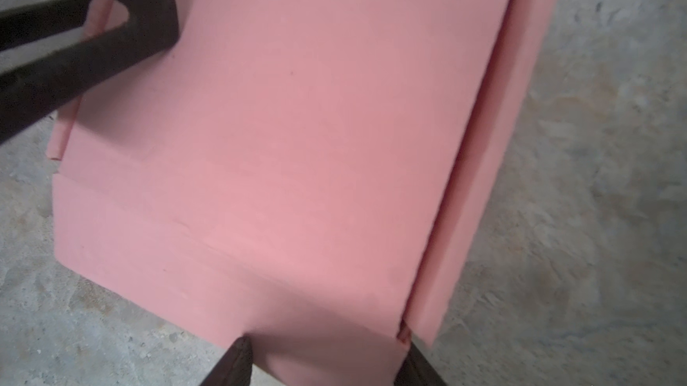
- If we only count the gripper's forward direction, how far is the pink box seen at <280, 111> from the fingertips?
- 2.4 cm
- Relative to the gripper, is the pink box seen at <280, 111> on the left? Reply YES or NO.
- YES
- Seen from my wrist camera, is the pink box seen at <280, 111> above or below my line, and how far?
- up 7.4 cm
